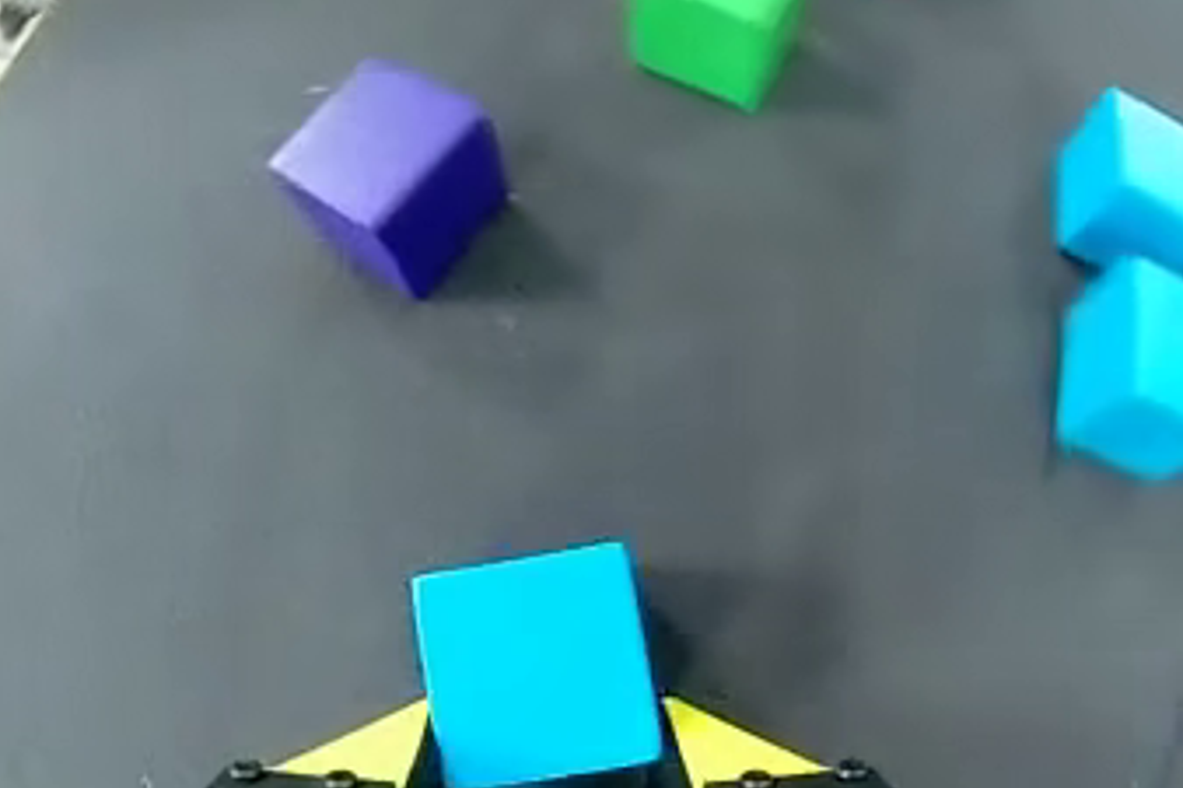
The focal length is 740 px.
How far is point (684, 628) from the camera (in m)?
0.12
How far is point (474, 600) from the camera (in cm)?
9.4
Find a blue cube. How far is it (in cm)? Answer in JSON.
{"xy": [533, 642], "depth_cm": 9.2}
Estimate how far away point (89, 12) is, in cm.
18.3
